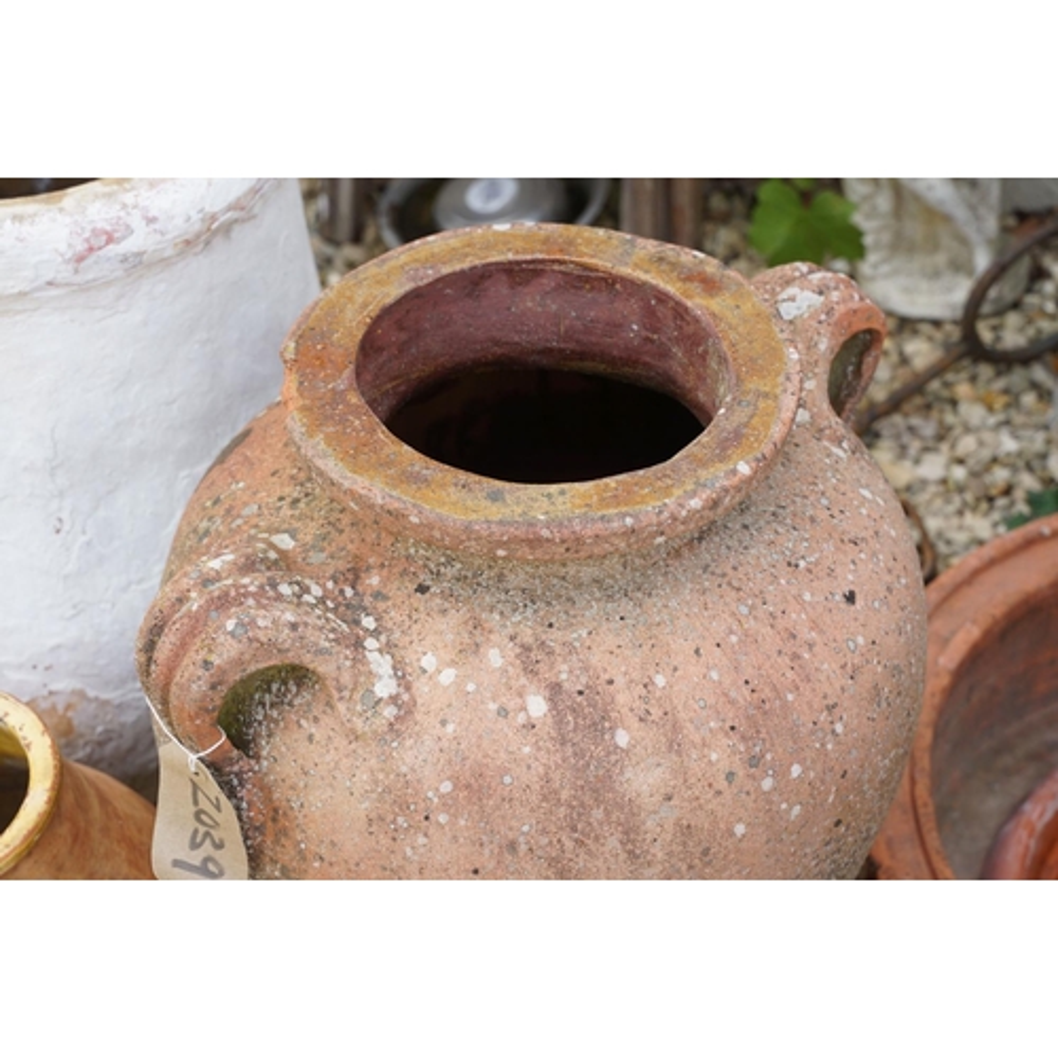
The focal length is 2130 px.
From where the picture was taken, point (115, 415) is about 121 cm away.
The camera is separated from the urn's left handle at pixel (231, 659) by 99 cm.
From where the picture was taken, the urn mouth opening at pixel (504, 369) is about 119 cm away.
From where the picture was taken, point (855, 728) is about 105 cm away.
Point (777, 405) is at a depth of 104 cm.
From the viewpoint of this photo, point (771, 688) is 102 cm away.
